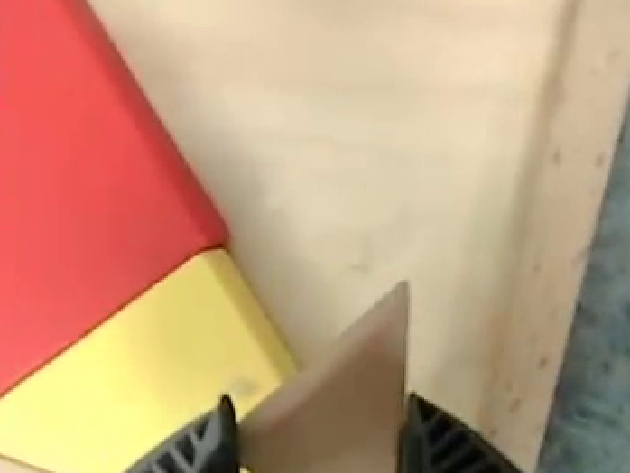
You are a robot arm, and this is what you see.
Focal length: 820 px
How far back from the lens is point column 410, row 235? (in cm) 15.4 centimeters
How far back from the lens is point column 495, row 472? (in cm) 10.4 centimeters
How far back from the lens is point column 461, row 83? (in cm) 14.8 centimeters
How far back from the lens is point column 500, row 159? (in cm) 14.7 centimeters
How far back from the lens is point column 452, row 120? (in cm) 14.9 centimeters
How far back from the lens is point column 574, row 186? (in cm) 13.9 centimeters
